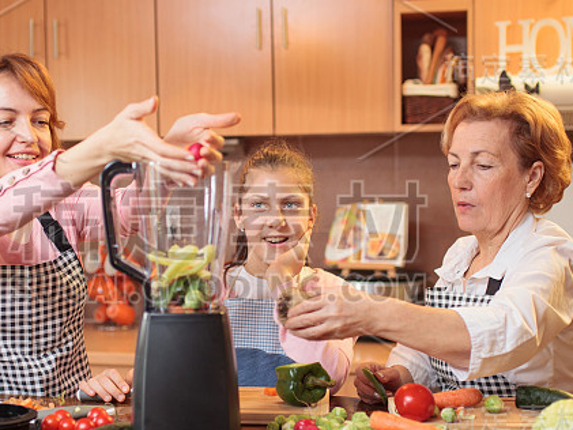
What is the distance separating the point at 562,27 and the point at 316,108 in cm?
90

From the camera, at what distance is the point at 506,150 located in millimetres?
1717

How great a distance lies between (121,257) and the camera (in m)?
1.20

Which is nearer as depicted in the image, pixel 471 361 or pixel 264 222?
pixel 471 361

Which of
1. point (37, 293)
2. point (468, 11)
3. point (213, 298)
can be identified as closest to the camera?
point (213, 298)

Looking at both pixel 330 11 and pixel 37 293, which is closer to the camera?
pixel 37 293

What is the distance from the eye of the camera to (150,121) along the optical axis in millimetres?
3455

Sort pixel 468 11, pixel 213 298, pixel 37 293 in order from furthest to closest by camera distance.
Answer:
pixel 468 11
pixel 37 293
pixel 213 298

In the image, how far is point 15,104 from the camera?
5.63ft

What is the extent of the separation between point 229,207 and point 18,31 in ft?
8.13

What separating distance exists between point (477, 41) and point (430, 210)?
2.35 feet

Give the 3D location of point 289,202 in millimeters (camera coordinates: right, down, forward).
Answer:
(5, -29, 1997)

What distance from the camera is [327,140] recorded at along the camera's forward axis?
3666 millimetres

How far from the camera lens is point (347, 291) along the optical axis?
1311 mm

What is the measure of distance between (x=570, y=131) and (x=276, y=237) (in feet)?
5.88

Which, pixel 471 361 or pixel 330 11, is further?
pixel 330 11

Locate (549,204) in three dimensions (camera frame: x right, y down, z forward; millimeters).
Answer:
(506, -19, 1751)

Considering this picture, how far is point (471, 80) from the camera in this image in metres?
3.24

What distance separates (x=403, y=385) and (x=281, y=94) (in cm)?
198

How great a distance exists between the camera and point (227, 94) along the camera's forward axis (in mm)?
3363

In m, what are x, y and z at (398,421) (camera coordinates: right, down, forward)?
(0.16, 0.30, 1.30)

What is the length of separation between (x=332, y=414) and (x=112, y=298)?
2.16 m

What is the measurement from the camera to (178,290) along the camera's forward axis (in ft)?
3.82
